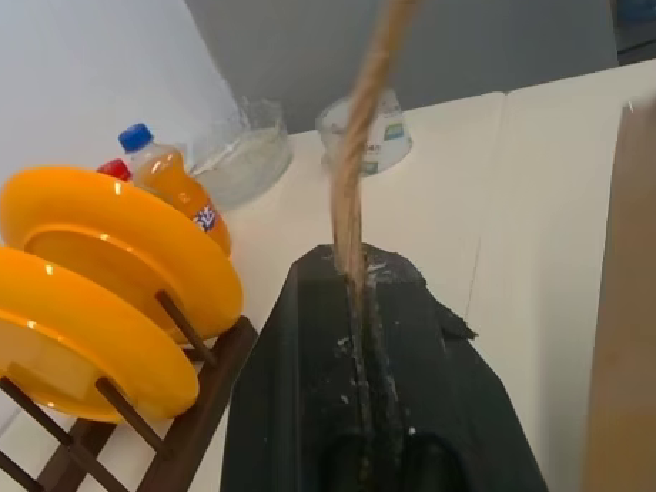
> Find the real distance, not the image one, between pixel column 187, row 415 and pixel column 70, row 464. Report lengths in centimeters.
9.4cm
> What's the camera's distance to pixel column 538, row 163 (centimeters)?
48.5cm
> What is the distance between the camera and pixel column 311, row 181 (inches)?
24.5in
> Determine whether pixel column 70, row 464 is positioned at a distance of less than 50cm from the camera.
yes
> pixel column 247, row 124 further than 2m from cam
no
